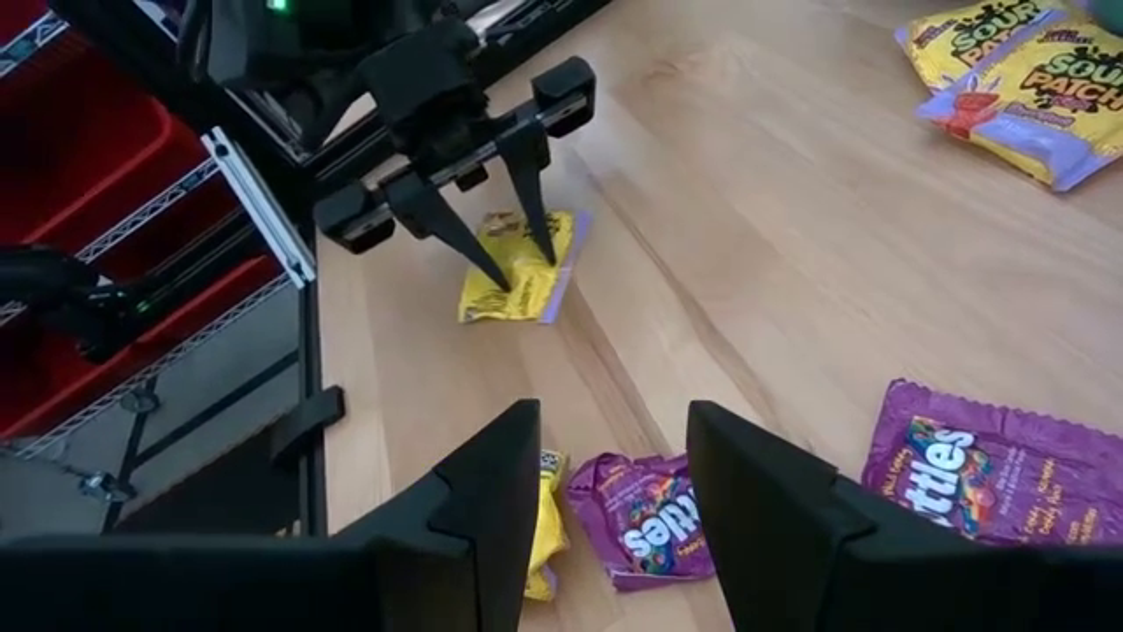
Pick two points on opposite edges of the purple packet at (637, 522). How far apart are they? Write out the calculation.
Real size ~ 5.0 cm
Edge pixels: (620, 455), (654, 586)
Size in the image = sqrt((654 - 620)**2 + (586 - 455)**2) = 135 px
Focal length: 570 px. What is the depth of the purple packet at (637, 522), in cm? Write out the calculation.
Distance = focal length * real size / size in the image = 570 * 5.0 / 135 = 21.1 cm
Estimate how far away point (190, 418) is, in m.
2.076
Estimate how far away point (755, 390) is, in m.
0.242
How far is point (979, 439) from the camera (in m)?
0.188
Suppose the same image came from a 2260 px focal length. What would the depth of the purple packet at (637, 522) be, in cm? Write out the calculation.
Distance = focal length * real size / size in the image = 2260 * 5.0 / 135 = 83.7 cm
